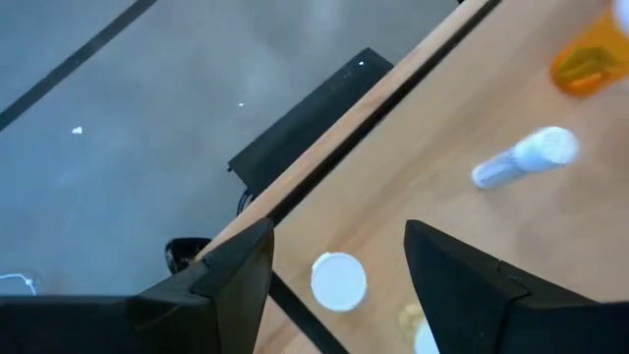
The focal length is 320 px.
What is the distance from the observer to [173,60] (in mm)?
1357

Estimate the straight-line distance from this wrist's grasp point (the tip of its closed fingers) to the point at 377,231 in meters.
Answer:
0.109

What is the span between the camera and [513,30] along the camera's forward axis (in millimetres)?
236

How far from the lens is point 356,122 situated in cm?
23.1

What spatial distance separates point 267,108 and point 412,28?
0.679 meters

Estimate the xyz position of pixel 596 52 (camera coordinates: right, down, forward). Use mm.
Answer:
(173, -79, 195)

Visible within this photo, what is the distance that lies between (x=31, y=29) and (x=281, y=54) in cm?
117.5

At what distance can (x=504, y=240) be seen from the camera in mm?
206

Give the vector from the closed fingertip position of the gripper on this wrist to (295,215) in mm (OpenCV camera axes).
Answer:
(-25, 6, 108)

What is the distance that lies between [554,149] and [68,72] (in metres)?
1.792

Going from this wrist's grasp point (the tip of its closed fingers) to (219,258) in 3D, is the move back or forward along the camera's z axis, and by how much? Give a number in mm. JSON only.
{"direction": "back", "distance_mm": 36}

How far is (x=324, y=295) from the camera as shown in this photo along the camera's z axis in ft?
0.486

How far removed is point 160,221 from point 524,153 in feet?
4.245

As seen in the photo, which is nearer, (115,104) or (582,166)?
(582,166)

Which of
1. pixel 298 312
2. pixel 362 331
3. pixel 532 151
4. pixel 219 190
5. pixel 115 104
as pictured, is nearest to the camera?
pixel 532 151

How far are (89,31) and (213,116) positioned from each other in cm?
74.2

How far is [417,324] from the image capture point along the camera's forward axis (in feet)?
0.651

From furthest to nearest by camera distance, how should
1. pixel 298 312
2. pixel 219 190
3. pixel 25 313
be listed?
pixel 219 190 > pixel 298 312 > pixel 25 313

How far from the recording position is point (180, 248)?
0.348m

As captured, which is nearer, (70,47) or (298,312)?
(298,312)

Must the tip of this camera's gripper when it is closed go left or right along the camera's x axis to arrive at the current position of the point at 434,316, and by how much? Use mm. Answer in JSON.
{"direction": "right", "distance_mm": 22}

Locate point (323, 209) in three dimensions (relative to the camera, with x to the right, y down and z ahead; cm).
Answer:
(0.5, 2.1, 21.8)

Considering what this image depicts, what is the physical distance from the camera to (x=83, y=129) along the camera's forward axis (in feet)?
4.364

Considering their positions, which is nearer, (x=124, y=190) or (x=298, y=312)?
(x=298, y=312)

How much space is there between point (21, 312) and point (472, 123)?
9.55 inches

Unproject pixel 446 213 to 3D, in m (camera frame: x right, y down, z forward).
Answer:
(0.087, 0.023, 0.212)

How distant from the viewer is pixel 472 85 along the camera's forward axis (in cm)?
22.9
